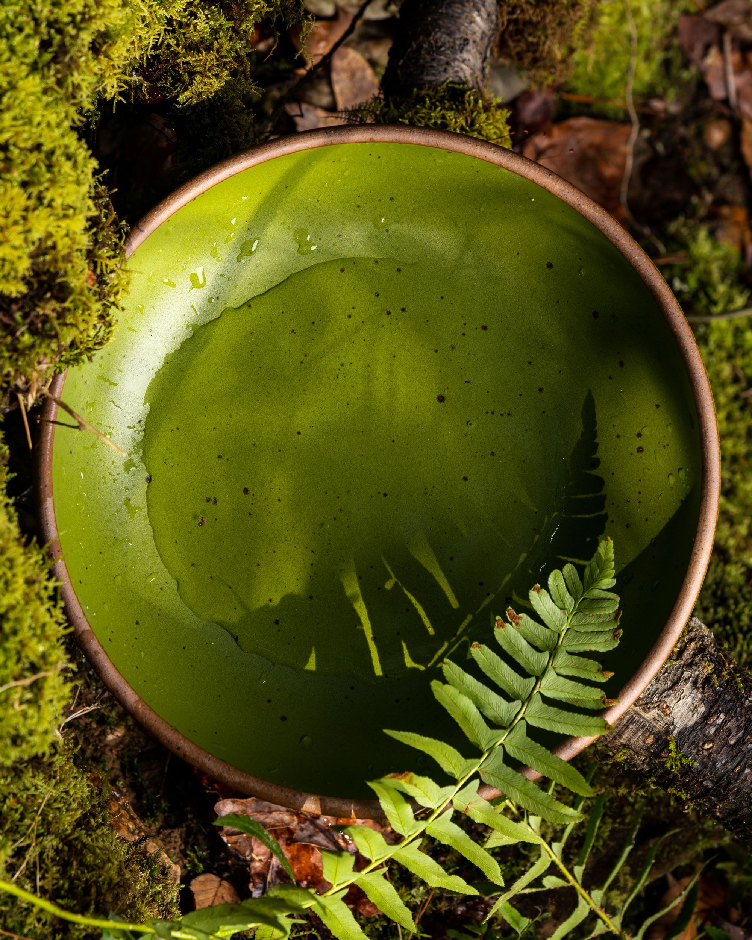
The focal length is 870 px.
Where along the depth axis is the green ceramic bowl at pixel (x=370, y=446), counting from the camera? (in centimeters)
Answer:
36.3
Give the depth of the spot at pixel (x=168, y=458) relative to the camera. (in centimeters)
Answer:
35.5
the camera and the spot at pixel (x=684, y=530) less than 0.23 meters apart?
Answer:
no
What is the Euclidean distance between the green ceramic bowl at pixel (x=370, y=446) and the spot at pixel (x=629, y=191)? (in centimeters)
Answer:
25.7
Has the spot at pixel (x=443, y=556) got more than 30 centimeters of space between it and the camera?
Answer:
yes
